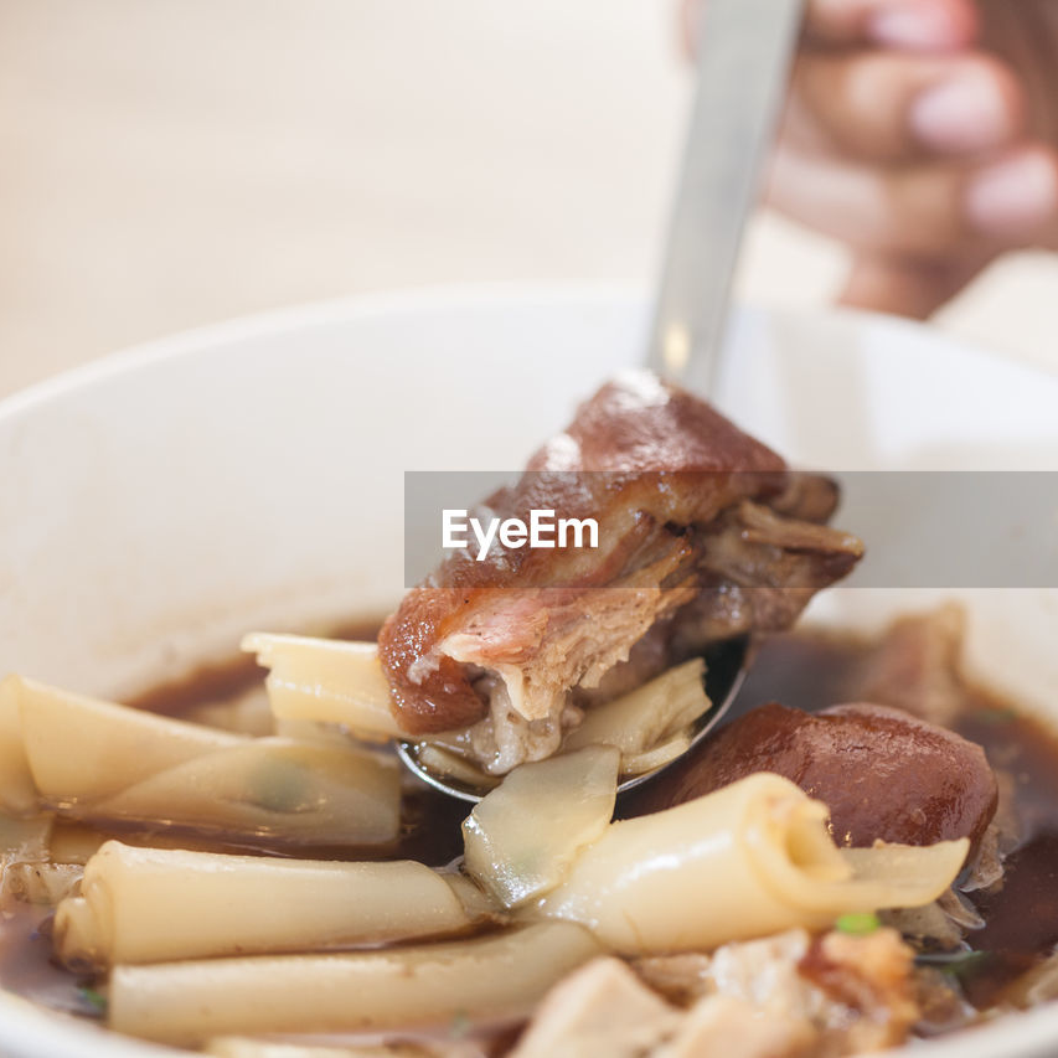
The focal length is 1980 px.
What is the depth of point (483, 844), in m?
0.206
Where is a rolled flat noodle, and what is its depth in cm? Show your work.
Location: (346, 985)
Edges: (108, 1009), (598, 951)
Apparent size = sqrt((598 - 108)^2 + (1009 - 951)^2) = 493 px
Actual size: about 4.7 cm
Distance from the camera = focal length * actual size / apparent size = 1980 * 4.7 / 493 = 18.9 cm
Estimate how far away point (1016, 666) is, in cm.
25.2
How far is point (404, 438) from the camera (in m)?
0.270
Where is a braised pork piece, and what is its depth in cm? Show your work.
Location: (623, 588)
Edges: (398, 712), (784, 464)
Apparent size = sqrt((784 - 398)^2 + (712 - 464)^2) = 459 px
Actual size: about 5.1 cm
Distance from the camera = focal length * actual size / apparent size = 1980 * 5.1 / 459 = 22.0 cm
